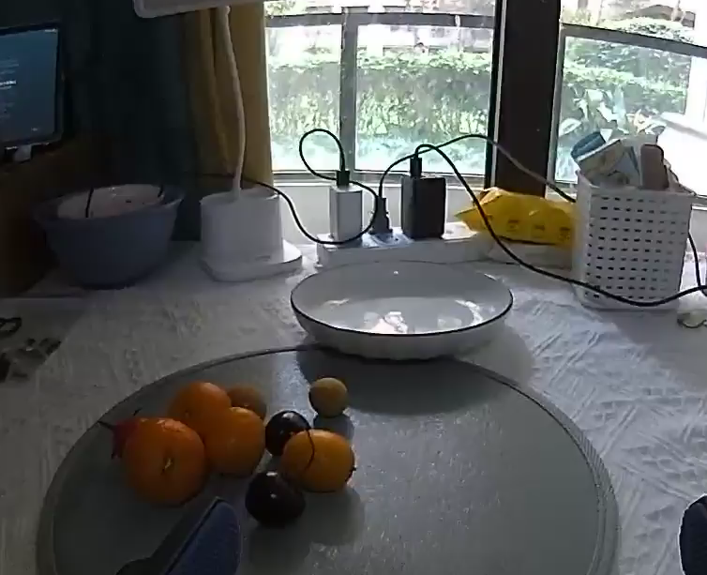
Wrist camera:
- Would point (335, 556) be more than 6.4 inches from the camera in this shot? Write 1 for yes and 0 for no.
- 1
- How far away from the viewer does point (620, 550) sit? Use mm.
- The camera is 232 millimeters from point (620, 550).
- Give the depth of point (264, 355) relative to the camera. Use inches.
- The camera is 17.2 inches from point (264, 355).
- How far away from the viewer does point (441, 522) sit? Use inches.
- It's roughly 10.3 inches from the lens.
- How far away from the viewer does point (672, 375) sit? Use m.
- The camera is 0.376 meters from point (672, 375).
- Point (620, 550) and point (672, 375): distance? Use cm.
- That's roughly 19.2 centimeters.
